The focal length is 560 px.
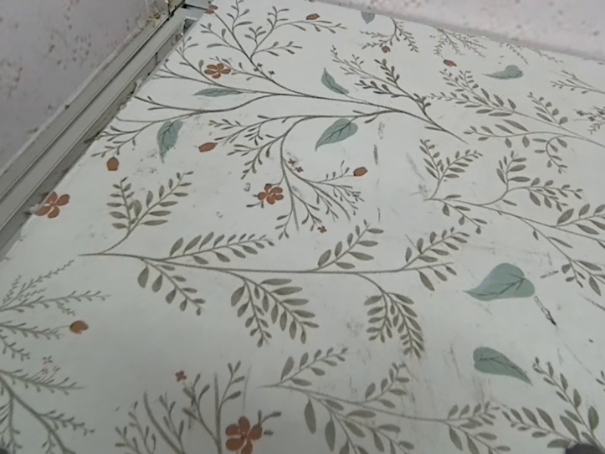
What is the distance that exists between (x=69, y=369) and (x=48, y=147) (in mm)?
152

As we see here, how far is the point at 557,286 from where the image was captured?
0.265 metres

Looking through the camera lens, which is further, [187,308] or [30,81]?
[30,81]

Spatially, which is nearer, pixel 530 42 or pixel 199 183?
pixel 199 183

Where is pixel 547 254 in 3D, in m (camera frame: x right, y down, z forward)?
(0.118, 0.011, 0.276)

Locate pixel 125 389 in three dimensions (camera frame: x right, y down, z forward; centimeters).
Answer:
(-6.8, 5.6, 22.2)

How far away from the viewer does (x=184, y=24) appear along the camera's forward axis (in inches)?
16.40

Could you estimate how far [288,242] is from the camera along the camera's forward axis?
270 mm

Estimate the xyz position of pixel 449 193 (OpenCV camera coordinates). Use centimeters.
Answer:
(7.6, -1.8, 29.7)

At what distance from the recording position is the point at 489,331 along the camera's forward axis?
248mm

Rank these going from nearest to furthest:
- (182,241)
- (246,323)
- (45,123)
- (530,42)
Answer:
(246,323) < (182,241) < (45,123) < (530,42)

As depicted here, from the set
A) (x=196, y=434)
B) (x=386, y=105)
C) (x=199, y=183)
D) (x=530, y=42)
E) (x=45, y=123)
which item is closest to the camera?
(x=196, y=434)

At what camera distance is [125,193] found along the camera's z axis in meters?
0.283

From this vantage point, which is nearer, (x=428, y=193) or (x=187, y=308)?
(x=187, y=308)

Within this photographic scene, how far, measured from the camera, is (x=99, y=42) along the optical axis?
0.403 metres

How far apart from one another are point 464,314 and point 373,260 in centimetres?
4.5

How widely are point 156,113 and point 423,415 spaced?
210mm

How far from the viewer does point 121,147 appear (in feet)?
0.999

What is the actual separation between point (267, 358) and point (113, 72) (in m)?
0.246

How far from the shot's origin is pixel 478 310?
0.254 meters

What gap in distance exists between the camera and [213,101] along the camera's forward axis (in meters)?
0.333

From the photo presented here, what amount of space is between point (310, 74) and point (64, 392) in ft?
0.736

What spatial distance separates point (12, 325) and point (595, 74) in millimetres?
372
